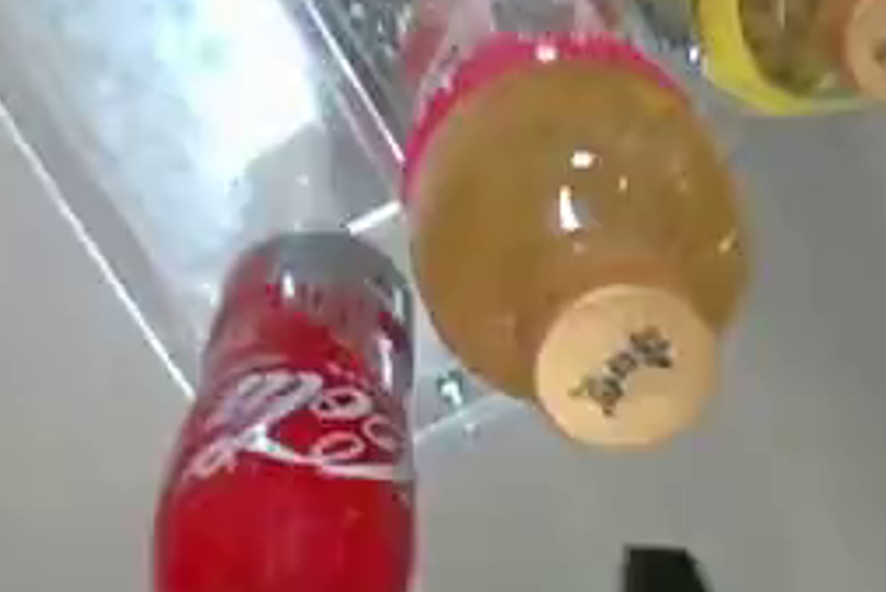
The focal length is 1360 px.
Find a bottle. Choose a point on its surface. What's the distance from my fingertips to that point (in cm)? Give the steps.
Where the fingertips would meet: pixel (256, 576), depth ≈ 15.6 cm
Bottle: pixel (576, 222), depth ≈ 23.8 cm
Forward = object depth − fingertip depth = 23.8 − 15.6 = 8.2 cm
Right of the fingertips ≈ 5.1 cm
Down from the fingertips ≈ -3.5 cm
Total distance = √(forward² + right² + down²) = √(8.2² + 5.1² + (-3.5)²) = 10.3 cm
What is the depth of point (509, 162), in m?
0.256
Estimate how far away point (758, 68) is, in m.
0.316
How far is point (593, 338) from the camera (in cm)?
21.1
